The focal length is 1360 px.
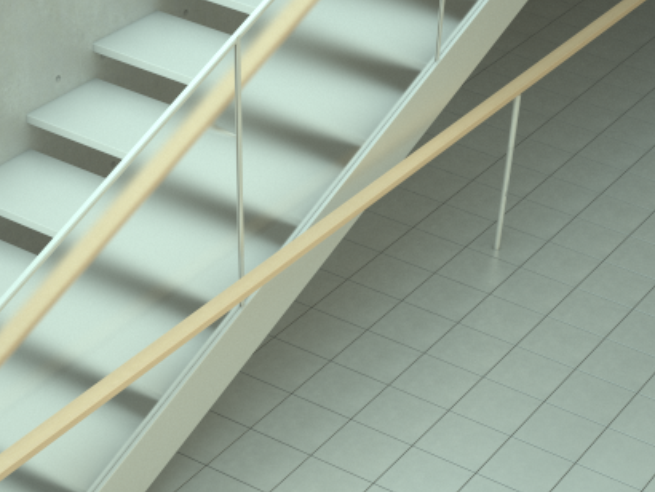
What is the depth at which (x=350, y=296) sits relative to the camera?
709 centimetres

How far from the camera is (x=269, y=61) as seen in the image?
17.9ft

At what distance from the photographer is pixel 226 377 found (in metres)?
5.75

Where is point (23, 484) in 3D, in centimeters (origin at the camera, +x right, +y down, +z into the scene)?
(-107, 80, 481)

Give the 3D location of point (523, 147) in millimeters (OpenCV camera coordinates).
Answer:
(1140, -531, 8541)

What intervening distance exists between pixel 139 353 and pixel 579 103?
4743 millimetres

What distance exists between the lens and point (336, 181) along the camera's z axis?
6.12 meters

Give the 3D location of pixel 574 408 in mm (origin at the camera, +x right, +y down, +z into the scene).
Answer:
(1131, 705, 6346)

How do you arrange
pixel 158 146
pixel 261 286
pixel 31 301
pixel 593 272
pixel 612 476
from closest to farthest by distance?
pixel 31 301 < pixel 158 146 < pixel 261 286 < pixel 612 476 < pixel 593 272

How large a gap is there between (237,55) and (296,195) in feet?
2.55

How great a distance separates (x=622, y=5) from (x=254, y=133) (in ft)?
10.5

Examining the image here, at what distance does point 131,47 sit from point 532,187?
2.40 m

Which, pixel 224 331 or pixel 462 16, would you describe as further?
pixel 462 16

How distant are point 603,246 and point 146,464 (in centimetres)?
320

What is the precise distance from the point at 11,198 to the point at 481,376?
223cm

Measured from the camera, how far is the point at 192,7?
7.61 metres

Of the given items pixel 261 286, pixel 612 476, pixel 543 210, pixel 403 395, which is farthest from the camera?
pixel 543 210

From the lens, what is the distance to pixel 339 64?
19.3 feet

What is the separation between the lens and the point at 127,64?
7.28m

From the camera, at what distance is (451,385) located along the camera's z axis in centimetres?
646

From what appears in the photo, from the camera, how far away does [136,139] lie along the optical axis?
6584 millimetres

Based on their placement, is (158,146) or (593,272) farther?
(593,272)

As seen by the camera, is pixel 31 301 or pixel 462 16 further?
pixel 462 16
